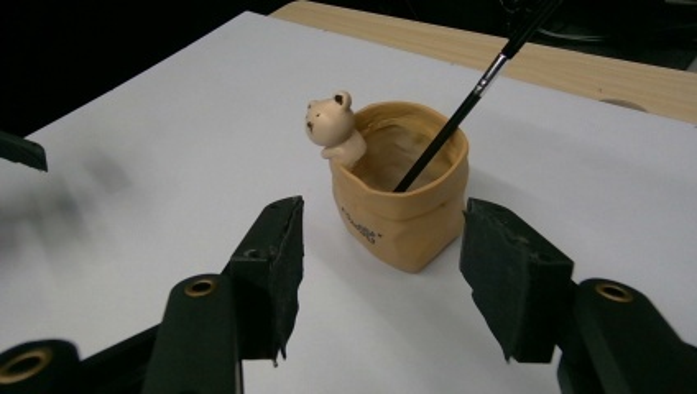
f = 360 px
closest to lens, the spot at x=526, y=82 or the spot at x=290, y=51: the spot at x=526, y=82
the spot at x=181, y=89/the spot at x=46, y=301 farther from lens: the spot at x=181, y=89
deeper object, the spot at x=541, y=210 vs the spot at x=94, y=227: the spot at x=94, y=227
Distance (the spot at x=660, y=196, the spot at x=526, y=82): 14.4cm
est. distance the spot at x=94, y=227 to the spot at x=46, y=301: 7.1cm
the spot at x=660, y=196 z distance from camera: 21.7cm
